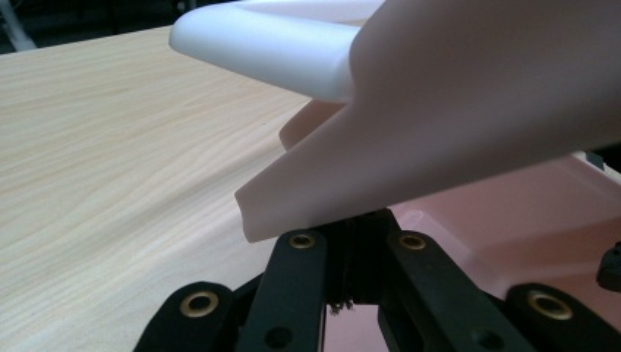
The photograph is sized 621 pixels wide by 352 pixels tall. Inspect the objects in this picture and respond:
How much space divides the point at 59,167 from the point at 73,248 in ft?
0.275

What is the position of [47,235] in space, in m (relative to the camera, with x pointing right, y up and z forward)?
(-0.193, -0.044, 0.232)

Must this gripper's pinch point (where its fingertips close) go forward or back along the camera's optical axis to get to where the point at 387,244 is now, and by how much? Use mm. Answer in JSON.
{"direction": "back", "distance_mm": 38}

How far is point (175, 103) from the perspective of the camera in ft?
1.151

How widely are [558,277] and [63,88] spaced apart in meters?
0.491

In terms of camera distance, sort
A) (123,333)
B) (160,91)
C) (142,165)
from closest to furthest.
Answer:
(123,333) < (142,165) < (160,91)

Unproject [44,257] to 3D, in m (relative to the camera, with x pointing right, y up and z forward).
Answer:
(-0.186, -0.058, 0.222)

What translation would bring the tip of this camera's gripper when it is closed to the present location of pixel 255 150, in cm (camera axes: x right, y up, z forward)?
(-6.6, 3.2, 21.7)

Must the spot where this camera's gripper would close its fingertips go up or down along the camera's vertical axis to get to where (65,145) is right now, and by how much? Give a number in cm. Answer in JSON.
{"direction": "up", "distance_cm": 3.3}

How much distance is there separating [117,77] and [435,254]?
403 mm

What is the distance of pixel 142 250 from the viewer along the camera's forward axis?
23.8 cm

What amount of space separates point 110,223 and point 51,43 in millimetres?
1566

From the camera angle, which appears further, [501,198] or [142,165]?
[142,165]

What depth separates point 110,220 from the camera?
0.816 ft

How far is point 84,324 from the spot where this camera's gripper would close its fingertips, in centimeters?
19.9

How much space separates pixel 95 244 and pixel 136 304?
5.9 centimetres

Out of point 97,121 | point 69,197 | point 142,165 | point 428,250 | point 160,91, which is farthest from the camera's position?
point 160,91

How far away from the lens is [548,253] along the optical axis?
24.4 centimetres

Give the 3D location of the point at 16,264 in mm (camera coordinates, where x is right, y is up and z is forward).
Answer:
(-200, -61, 216)

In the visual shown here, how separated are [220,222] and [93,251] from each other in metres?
0.093

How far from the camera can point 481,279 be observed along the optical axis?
10.89 inches

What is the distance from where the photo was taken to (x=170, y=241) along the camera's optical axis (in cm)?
24.7

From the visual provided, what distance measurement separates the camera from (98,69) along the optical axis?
0.363m

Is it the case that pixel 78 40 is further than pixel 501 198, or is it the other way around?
pixel 78 40

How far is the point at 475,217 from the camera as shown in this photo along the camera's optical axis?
280 millimetres

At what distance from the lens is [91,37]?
1.430 m
